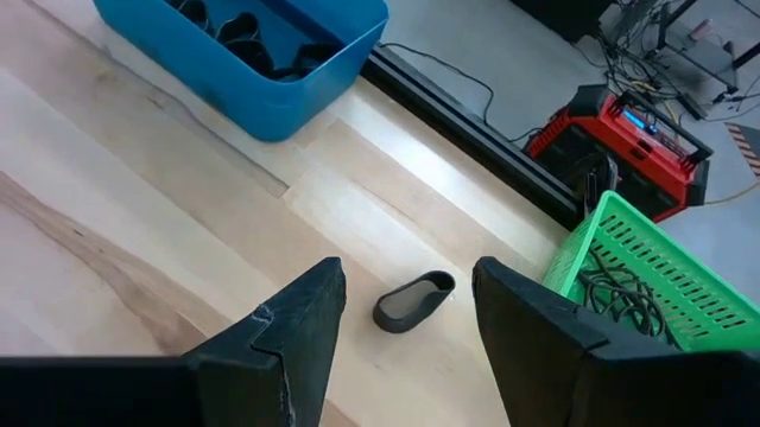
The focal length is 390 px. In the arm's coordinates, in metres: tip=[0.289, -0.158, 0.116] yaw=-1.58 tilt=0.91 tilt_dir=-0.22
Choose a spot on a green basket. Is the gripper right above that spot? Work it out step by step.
Green basket: pixel (641, 267)
Where the gripper would land: (335, 353)
Offset right in the picture: about 0.222 m
Offset up in the picture: about 0.067 m
Picture right, in the arm's axes = (cos(yaw), sin(yaw)) = (cos(-1.58), sin(-1.58)) = (-0.009, -1.000)
Picture up, in the arm's axes = (-sin(yaw), cos(yaw)) = (1.000, -0.009)
Move = offset right * picture right + offset up * picture up = 0.222 * (-0.009, -1.000) + 0.067 * (1.000, -0.009) = (0.065, -0.223) m
New position = tip + move = (0.289, -0.158) + (0.065, -0.223) = (0.354, -0.381) m
Distance to move = sqrt(0.065^2 + (-0.223)^2) = 0.232 m
Lined up (within 0.02 m)? 0.232 >= 0.02, so no
